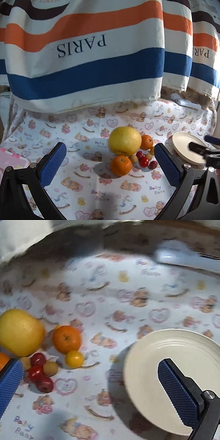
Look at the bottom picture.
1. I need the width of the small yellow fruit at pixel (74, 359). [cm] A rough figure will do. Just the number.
3
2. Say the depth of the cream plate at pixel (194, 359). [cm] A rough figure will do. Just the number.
23
